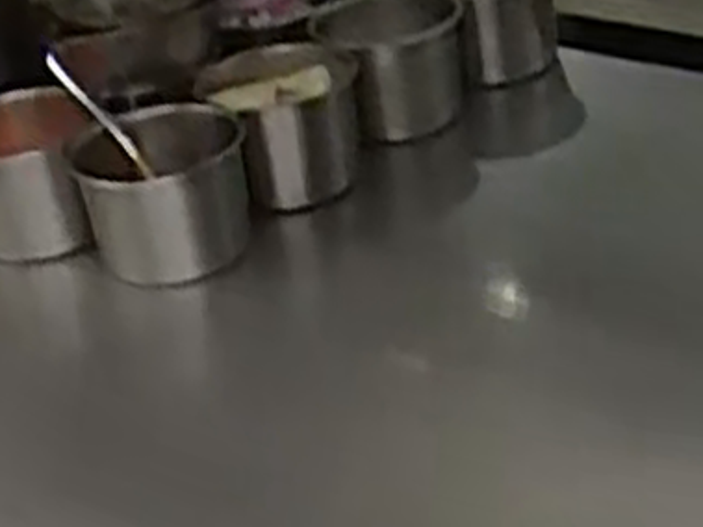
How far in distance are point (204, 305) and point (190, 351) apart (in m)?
0.03

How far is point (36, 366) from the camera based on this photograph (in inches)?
40.13

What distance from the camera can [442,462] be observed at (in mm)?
878

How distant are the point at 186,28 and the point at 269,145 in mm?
137

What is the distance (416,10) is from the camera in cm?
118.7

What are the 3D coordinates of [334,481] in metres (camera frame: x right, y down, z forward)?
(-0.010, 0.132, 0.893)

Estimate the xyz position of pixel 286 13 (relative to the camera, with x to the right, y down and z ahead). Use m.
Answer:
(-0.051, -0.198, 1.172)

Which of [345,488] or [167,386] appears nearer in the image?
[345,488]

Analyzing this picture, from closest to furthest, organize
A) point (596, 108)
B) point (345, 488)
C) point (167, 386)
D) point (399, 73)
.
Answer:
point (345, 488) < point (167, 386) < point (399, 73) < point (596, 108)

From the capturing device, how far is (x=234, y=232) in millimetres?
1020

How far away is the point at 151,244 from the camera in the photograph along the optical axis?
1.00 m

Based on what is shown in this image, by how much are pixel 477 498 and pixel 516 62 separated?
0.49 metres

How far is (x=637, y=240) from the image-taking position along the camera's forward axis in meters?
1.03

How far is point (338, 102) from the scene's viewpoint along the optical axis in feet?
3.58

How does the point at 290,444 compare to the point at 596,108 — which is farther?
the point at 596,108

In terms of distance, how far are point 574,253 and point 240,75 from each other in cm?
27.7

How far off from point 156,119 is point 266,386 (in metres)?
0.22

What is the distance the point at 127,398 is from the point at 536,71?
0.46 metres

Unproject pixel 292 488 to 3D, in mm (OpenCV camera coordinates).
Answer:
(-36, 138, 904)

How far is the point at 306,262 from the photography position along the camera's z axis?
1.03 meters

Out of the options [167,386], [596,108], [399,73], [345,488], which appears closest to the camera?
[345,488]

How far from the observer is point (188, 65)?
110.2cm
